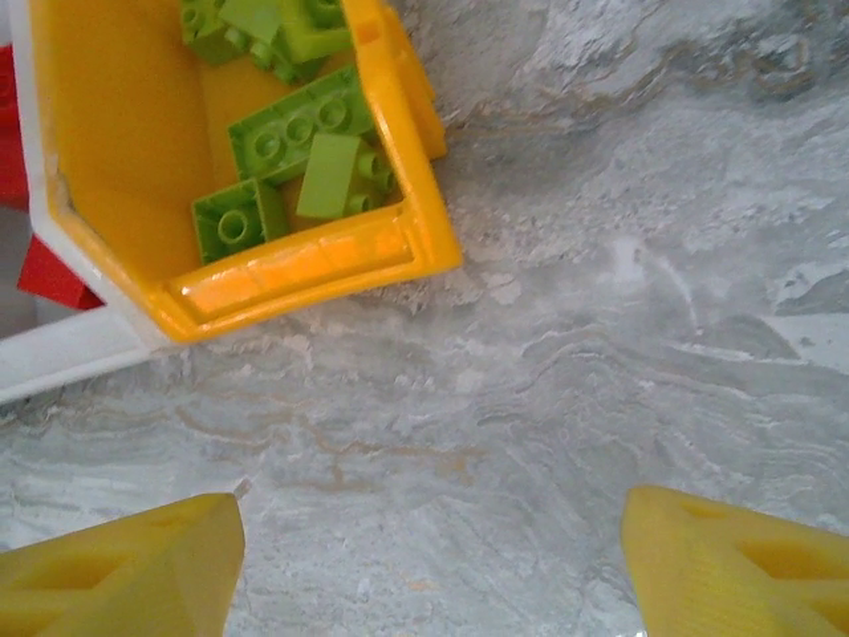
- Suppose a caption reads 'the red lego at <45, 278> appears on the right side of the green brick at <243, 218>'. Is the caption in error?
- Yes
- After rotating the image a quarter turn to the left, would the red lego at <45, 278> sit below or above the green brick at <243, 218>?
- Below
